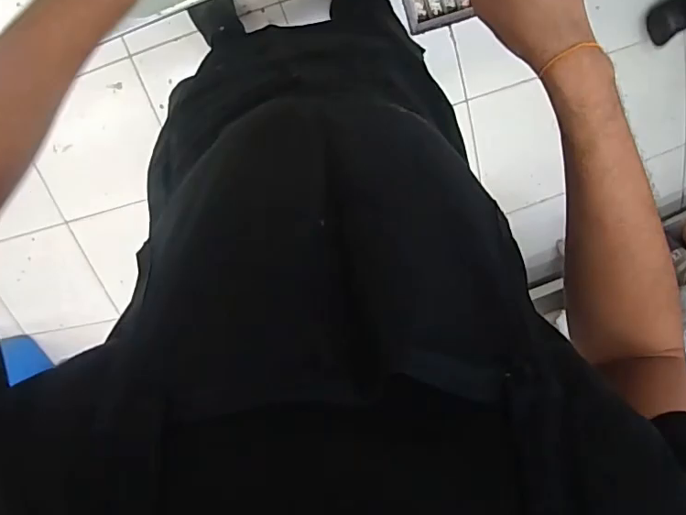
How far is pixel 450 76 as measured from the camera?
55.94 inches

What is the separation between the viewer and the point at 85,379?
10.47 inches

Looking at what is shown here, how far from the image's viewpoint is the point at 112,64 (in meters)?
1.274

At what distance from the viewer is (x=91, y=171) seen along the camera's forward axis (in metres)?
1.436

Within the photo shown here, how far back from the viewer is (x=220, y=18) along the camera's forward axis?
124.2 centimetres

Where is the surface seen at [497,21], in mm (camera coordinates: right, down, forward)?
(124, -166, 386)

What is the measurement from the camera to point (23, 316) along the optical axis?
1736 mm

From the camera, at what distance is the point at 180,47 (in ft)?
4.164

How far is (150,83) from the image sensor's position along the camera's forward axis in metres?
1.313

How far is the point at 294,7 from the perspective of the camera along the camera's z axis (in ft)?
4.168
